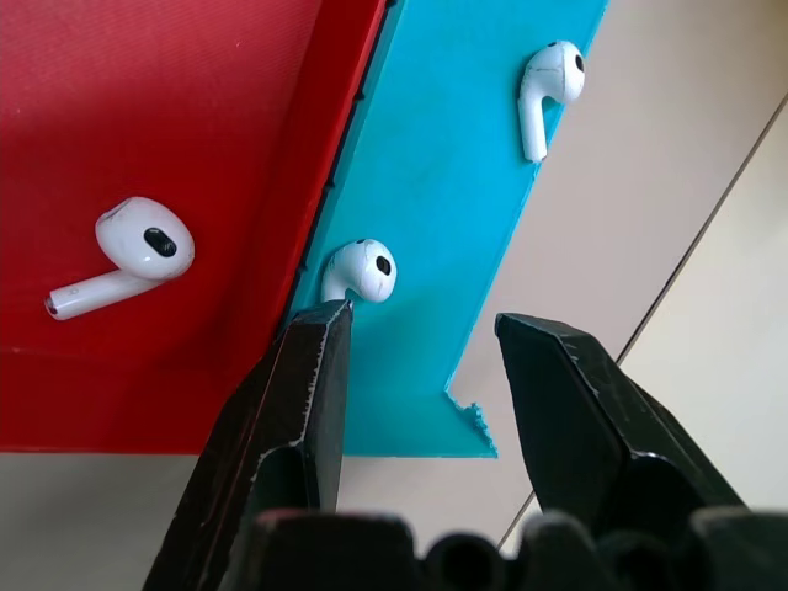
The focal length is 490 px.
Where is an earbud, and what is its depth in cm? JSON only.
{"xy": [358, 269], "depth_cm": 11.1}
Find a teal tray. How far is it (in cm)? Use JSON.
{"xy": [456, 184], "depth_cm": 13.0}
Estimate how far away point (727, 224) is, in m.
0.210
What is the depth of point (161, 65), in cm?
9.4
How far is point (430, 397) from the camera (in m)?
0.152
